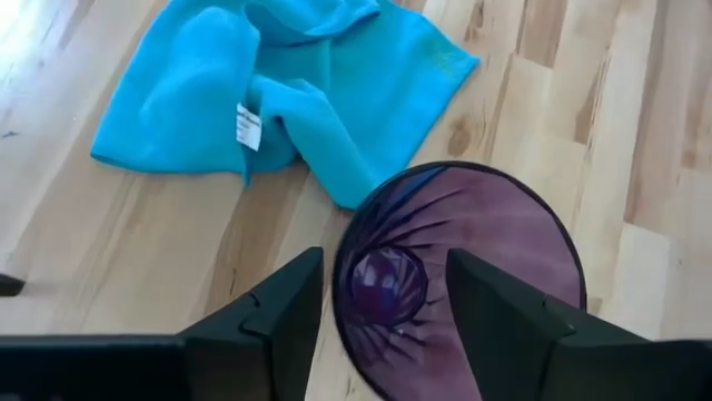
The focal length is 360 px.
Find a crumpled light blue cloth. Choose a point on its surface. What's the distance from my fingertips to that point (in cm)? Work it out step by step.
Where the fingertips would meet: at (391, 266), depth ≈ 11.0 cm
Crumpled light blue cloth: at (223, 100), depth ≈ 24.6 cm
Forward = object depth − fingertip depth = 24.6 − 11.0 = 13.6 cm
Right of the fingertips ≈ -10.3 cm
Down from the fingertips ≈ -8.9 cm
Distance = √(forward² + right² + down²) = √(13.6² + (-10.3)² + (-8.9)²) = 19.2 cm
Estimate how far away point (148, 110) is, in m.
0.267
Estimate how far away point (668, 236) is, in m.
0.310
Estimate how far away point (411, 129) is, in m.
0.302
